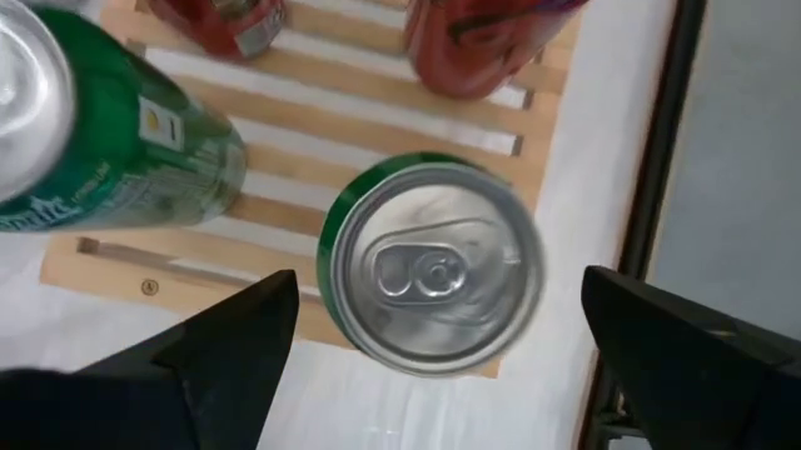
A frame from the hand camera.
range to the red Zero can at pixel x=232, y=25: 6.9in
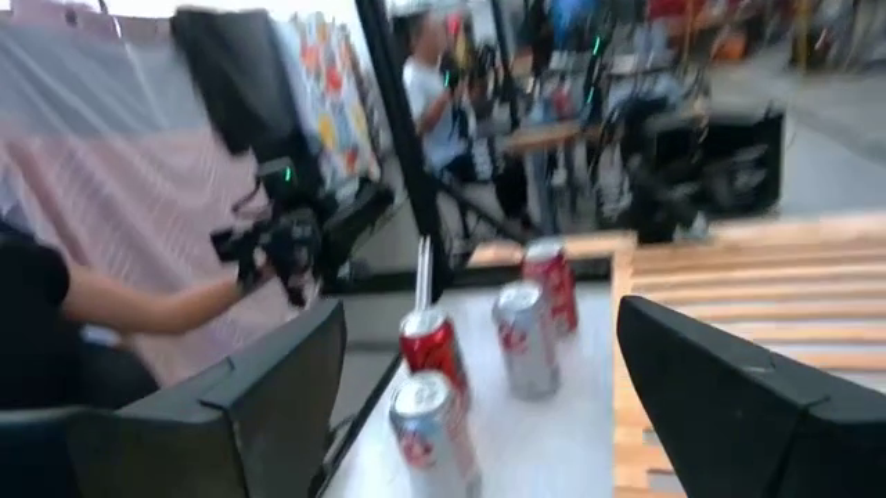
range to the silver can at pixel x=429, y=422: 15.1in
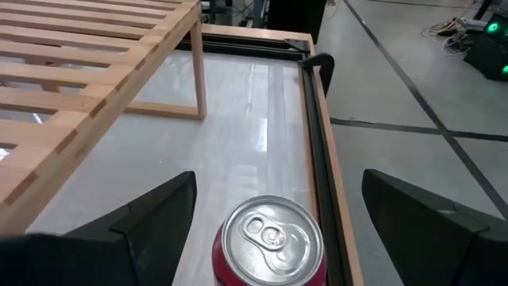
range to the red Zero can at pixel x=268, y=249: 5.5in
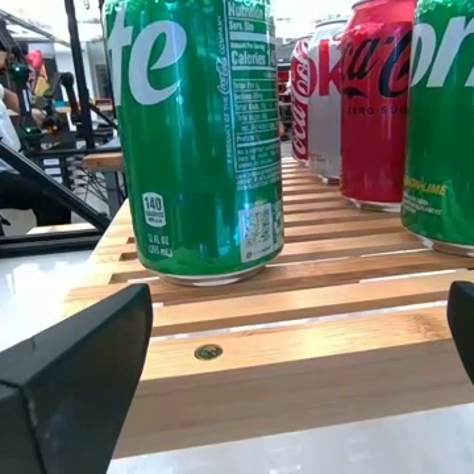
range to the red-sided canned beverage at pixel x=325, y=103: 13.4in
